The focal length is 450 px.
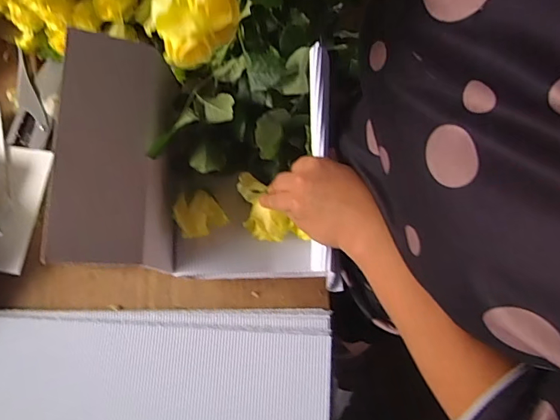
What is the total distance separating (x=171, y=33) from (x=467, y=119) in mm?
164

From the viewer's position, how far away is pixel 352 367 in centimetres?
123.3

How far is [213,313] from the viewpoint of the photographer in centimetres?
52.7

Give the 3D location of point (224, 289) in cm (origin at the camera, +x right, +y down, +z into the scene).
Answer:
(-6.8, 9.8, 54.8)

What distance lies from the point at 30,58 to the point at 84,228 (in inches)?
14.89

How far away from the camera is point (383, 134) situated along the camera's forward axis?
298mm

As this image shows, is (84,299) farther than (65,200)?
Yes

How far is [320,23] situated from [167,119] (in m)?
0.212

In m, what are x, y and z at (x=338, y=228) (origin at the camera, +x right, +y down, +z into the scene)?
(0.046, 0.015, 0.347)

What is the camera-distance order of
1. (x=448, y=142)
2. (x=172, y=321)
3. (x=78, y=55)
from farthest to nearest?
(x=172, y=321), (x=78, y=55), (x=448, y=142)

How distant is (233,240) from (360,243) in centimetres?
19.9

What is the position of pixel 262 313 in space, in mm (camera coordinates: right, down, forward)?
(-21, 121, 526)

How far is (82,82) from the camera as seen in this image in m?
0.401

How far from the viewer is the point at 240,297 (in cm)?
54.3

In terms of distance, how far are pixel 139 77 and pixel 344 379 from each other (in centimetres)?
102.5

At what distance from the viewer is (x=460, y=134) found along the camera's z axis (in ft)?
0.790

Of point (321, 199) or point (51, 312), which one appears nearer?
point (321, 199)

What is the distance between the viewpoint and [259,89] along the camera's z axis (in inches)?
17.08

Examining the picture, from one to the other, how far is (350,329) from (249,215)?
2.910 feet

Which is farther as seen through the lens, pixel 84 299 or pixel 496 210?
pixel 84 299

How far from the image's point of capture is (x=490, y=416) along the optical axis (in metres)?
0.286

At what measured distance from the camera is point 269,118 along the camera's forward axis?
434 millimetres

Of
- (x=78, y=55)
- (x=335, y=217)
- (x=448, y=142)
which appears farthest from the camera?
(x=78, y=55)
